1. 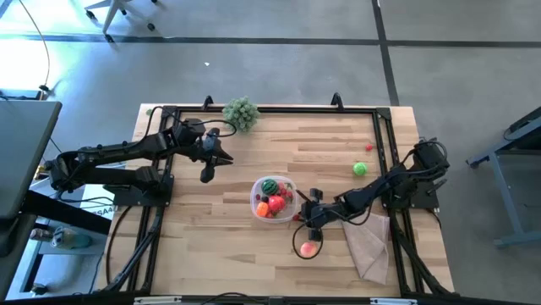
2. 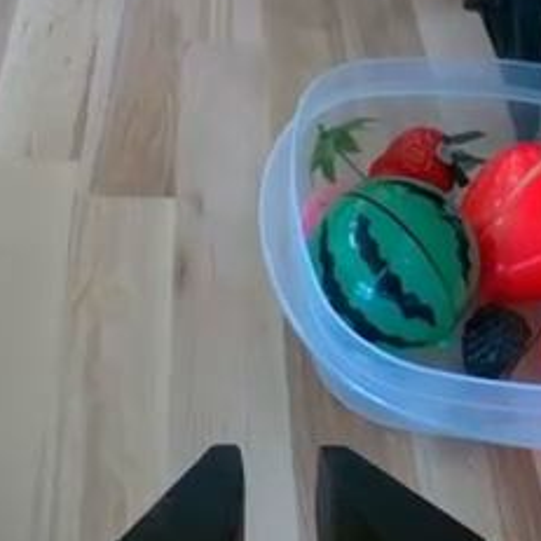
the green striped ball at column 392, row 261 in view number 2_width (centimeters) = 4.9
